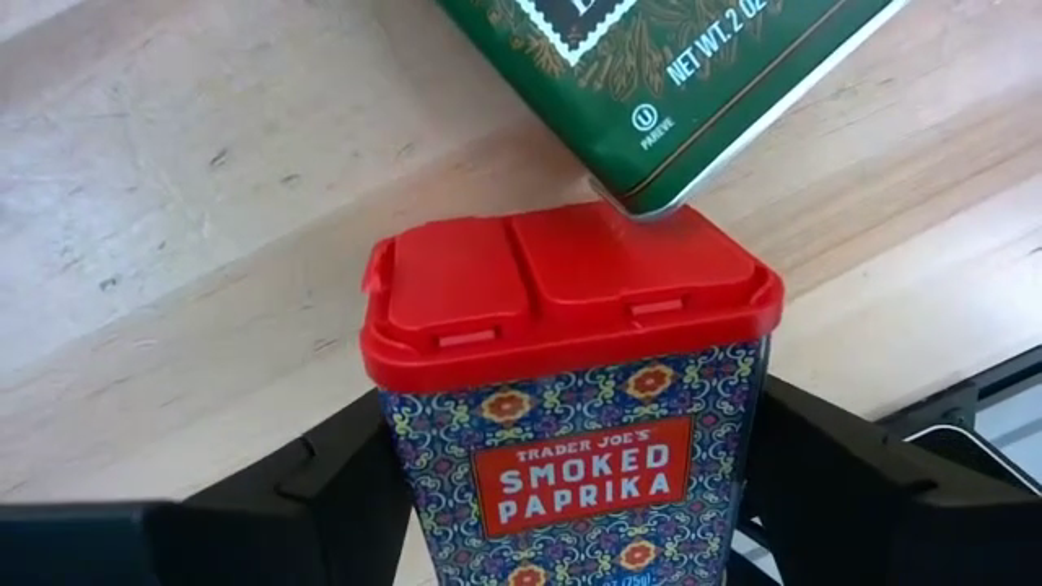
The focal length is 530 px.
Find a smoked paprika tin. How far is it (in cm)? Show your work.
Pixel: (570, 323)
Endpoints: (381, 393), (756, 393)
Apparent size = 756 − 381 = 375 px
Physical size ≈ 5.6 cm
Depth = focal length × physical size / apparent size = 530 × 5.6 / 375 = 7.9 cm
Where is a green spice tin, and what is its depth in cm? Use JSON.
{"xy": [656, 80], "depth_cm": 7.3}
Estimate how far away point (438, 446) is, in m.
0.077
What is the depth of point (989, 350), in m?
0.166
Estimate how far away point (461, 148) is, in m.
0.102
